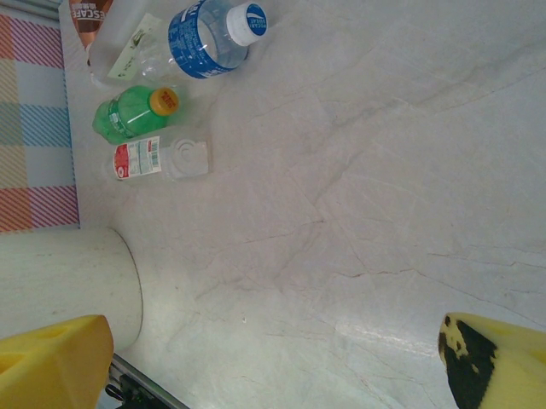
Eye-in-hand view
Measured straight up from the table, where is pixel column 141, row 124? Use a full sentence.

Pixel column 141, row 124 is 4.3 centimeters above the table.

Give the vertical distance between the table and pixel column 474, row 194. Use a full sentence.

Pixel column 474, row 194 is 0.0 centimeters above the table.

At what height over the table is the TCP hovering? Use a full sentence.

The fingertips are 17.7 centimeters off the table.

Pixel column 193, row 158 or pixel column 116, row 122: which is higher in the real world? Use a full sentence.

The one that's higher is pixel column 116, row 122.

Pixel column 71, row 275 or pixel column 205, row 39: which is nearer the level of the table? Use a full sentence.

The one that's lower is pixel column 205, row 39.

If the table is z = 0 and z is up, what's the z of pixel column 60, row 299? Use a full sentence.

Relative to the table, the height of pixel column 60, row 299 is 11.2 centimeters.

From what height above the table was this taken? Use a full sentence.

The lens's height over the table is 24.2 centimeters.

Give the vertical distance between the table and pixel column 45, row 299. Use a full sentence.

Pixel column 45, row 299 is 13.0 centimeters above the table.

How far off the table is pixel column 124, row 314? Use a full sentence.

Relative to the table, the height of pixel column 124, row 314 is 2.9 centimeters.

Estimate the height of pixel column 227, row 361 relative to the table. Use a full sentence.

Measured up from the table, pixel column 227, row 361 is at 0.0 centimeters.

